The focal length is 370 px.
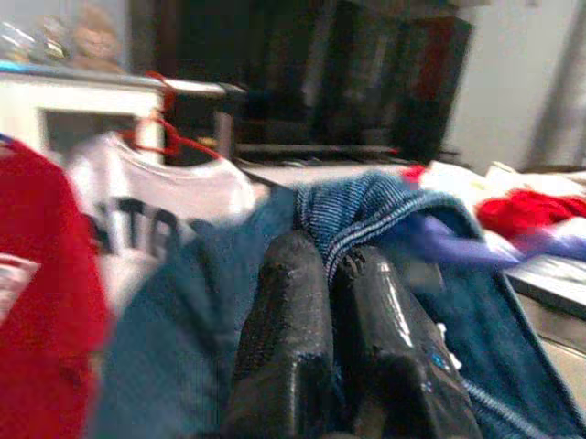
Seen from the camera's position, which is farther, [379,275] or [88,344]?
[88,344]

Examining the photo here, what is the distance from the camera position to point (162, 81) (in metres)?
0.590

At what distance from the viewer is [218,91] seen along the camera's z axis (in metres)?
0.655

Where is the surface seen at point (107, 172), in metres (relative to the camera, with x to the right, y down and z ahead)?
(-0.317, -0.079, 0.620)

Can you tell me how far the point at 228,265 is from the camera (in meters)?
0.111

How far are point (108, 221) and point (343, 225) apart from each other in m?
0.647

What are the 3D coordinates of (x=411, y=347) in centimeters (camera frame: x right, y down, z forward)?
(1.9, 2.1, 6.1)

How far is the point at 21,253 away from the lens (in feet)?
1.576

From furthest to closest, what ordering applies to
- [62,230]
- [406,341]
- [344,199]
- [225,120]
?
[225,120], [62,230], [344,199], [406,341]

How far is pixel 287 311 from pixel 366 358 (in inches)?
0.60

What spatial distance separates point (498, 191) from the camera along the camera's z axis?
26.06 inches

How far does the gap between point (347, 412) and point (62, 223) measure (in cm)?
50.3

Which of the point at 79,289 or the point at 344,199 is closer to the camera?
the point at 344,199

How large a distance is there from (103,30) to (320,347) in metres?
1.244

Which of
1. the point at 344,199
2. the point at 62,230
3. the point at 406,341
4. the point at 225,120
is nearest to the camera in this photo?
the point at 406,341

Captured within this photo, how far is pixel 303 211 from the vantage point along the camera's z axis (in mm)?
96

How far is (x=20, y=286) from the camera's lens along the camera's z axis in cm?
49.2

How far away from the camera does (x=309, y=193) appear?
10.0cm

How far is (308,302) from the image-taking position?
0.065 metres

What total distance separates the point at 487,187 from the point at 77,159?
2.387ft

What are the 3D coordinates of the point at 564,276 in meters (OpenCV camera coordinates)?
(0.373, 0.080, 0.518)

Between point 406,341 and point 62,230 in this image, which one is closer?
point 406,341

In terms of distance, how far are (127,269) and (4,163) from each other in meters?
0.281
